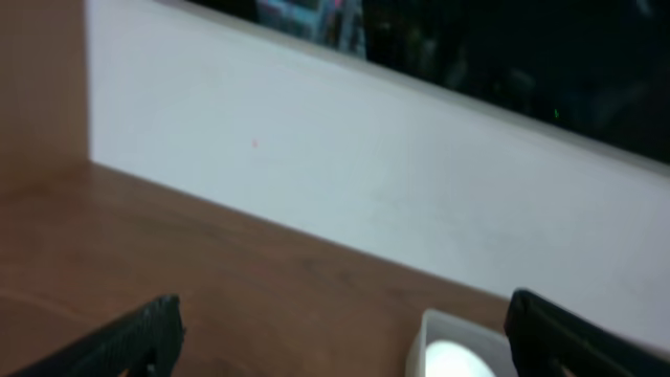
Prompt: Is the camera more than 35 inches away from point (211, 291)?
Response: No

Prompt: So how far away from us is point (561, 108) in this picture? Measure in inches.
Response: Around 24.6 inches

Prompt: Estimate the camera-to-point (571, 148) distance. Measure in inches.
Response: Around 23.3 inches

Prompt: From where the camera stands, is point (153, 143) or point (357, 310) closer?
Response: Point (357, 310)

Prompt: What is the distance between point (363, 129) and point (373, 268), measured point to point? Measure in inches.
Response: Around 11.4 inches

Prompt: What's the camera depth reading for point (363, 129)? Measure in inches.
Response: Around 24.6 inches

